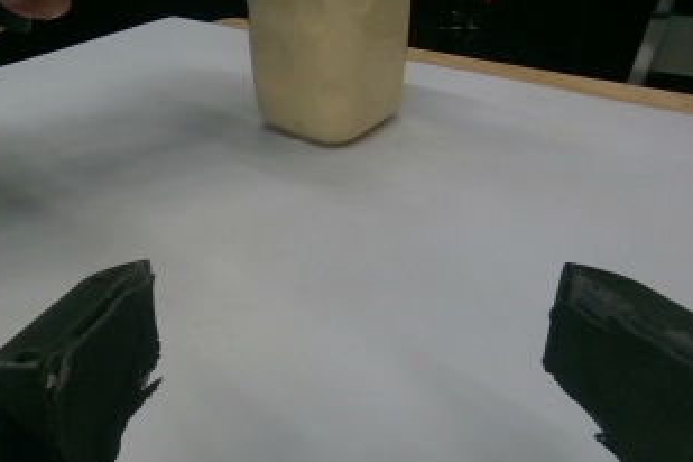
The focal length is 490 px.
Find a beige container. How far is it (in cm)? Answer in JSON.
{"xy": [328, 37], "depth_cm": 27.0}
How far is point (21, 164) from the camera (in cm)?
33.0
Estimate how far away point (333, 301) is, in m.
0.211
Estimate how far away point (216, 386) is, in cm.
18.0
